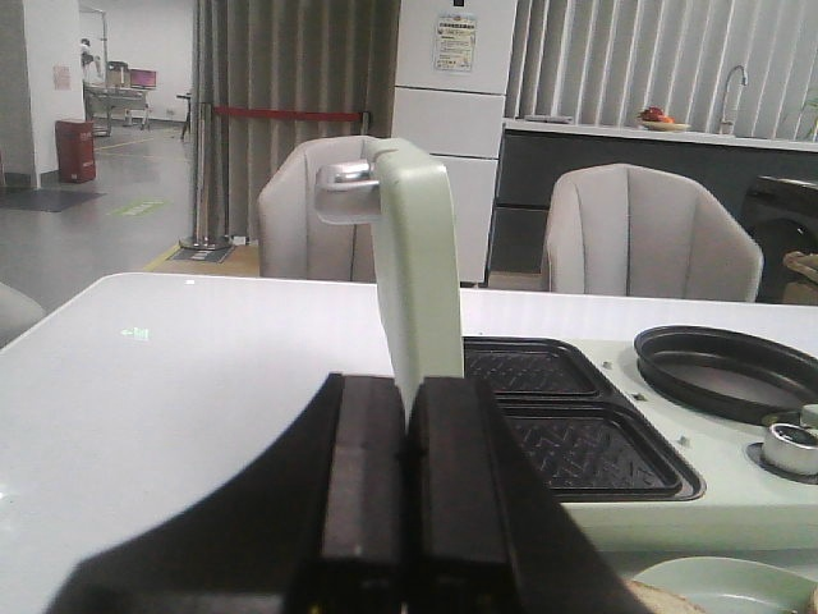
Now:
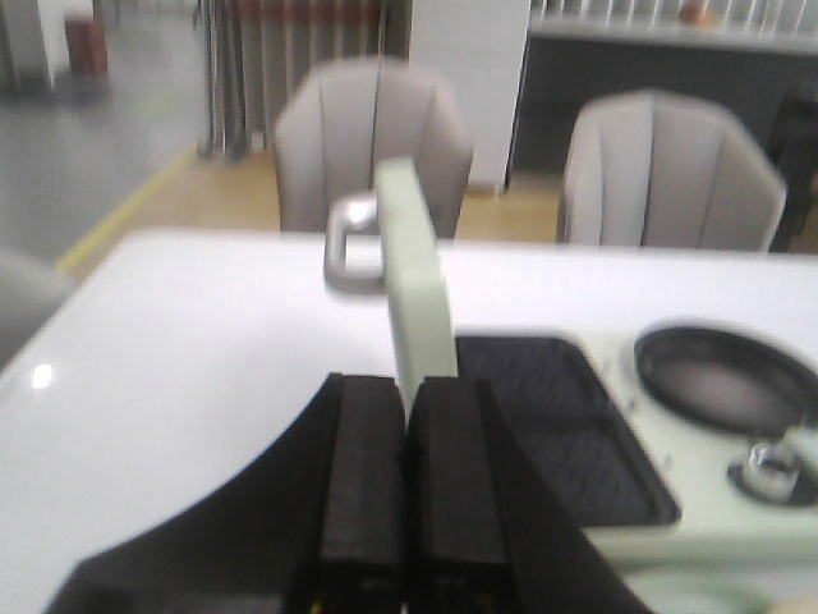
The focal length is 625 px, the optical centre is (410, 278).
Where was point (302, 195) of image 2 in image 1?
[284, 262]
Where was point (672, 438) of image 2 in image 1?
[684, 423]
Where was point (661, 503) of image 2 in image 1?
[680, 480]
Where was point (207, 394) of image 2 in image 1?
[178, 407]
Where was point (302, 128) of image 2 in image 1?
[286, 196]
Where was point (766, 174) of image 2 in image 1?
[743, 232]
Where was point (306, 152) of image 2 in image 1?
[289, 220]
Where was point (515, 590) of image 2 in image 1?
on the gripper
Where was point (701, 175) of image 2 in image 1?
[679, 236]
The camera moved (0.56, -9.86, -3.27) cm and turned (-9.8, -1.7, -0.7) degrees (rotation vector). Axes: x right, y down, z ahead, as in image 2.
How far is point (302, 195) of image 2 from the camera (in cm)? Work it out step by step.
Match in image 1: (284, 262)
Lens distortion: small
Corrected for the turn = (284, 262) rotated by (9.8, 1.7, 0.7) degrees = (302, 152)
Parallax in y = 152 − 195 = -43 px
Pixels from centre = 152 − 278 = -126 px
Depth = (focal length × move down − pixels from centre × move ahead) ÷ parallax = (625 × (-9.86) − (-126) × (-3.27)) ÷ (-43) = (-6162.5 − 412.02) ÷ (-43) = -6574.52 ÷ (-43) = 152.9 cm
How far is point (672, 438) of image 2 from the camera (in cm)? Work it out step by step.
Match in image 1: (684, 423)
Lens distortion: small
Corrected for the turn = (684, 423) rotated by (9.8, 1.7, 0.7) degrees = (698, 318)
Parallax in y = 318 − 438 = -120 px
Pixels from centre = 318 − 278 = 40 px
Depth = (focal length × move down − pixels from centre × move ahead) ÷ parallax = (625 × (-9.86) − 40 × (-3.27)) ÷ (-120) = (-6162.5 − (-130.8)) ÷ (-120) = -6031.7 ÷ (-120) = 50.3 cm
